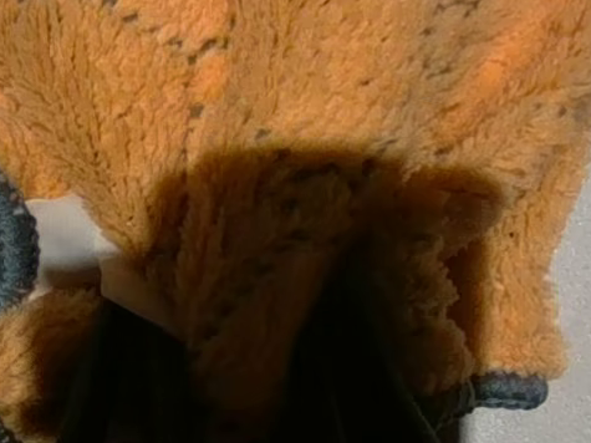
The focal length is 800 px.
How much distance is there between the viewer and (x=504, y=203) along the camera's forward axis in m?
0.115

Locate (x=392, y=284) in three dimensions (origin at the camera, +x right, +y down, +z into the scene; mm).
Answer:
(13, 9, 113)

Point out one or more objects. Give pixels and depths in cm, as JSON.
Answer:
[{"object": "cloth", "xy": [227, 46], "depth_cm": 10.9}]

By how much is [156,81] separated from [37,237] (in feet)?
0.094

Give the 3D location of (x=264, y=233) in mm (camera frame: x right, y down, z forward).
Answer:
(-4, 2, 104)

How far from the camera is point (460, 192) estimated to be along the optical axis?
0.372 feet

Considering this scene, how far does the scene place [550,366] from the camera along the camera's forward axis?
0.128m

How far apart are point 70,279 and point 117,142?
22 mm

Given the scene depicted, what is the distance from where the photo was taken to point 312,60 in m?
0.107

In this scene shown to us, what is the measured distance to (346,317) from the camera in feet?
0.341

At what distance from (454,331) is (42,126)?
0.065 metres

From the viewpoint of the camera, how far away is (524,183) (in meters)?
0.116

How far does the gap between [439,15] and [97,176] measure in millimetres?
49

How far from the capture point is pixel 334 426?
90mm

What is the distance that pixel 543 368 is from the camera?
0.126m

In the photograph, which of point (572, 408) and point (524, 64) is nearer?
point (524, 64)
